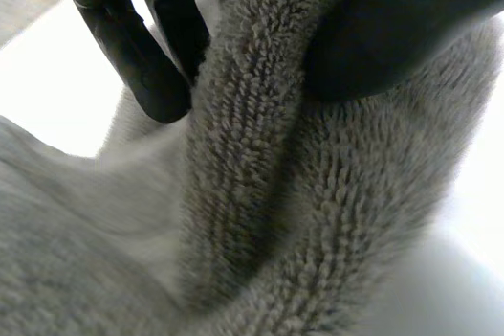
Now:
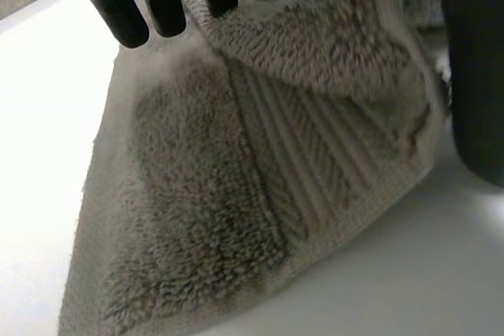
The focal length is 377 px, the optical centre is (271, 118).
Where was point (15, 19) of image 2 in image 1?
out of view
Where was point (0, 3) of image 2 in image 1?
out of view
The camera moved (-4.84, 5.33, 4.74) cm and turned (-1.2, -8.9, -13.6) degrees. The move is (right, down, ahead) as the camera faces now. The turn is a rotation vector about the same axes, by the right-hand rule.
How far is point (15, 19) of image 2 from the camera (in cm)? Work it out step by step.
Same point in image 1: out of view, so can't triangulate
Depth ≈ 54.9 cm
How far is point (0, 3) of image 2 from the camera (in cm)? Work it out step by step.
Same point in image 1: out of view, so can't triangulate
Depth ≈ 60.8 cm
